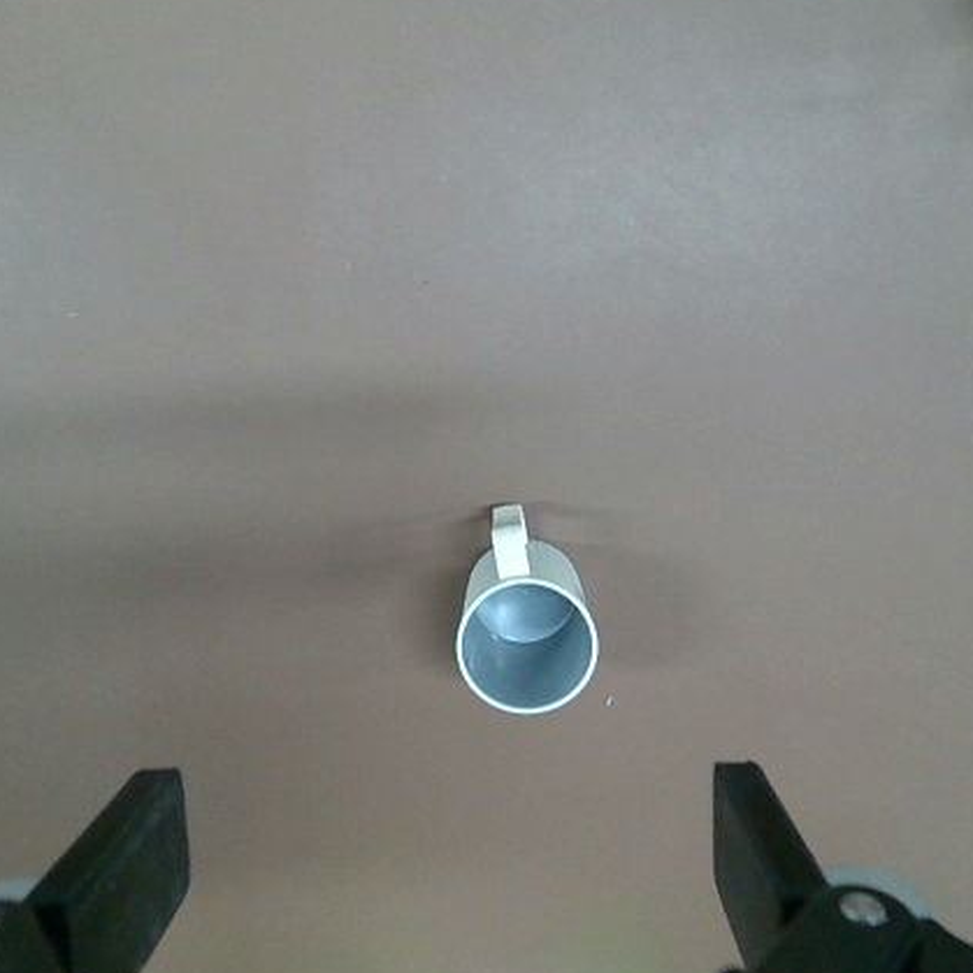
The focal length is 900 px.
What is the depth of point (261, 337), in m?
0.577
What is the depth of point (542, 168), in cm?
55.6
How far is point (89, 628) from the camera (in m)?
0.617
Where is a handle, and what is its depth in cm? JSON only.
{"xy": [509, 519], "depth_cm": 59.2}
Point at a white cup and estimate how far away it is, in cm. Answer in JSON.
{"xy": [530, 639], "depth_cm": 61.4}
